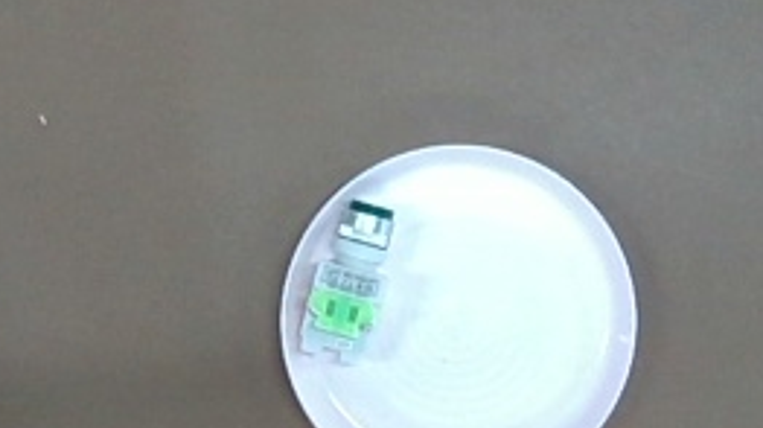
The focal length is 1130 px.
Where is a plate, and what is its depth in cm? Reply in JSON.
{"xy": [493, 365], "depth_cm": 60.5}
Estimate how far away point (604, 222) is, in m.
0.585
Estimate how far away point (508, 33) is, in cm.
59.3
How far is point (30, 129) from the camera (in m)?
0.604
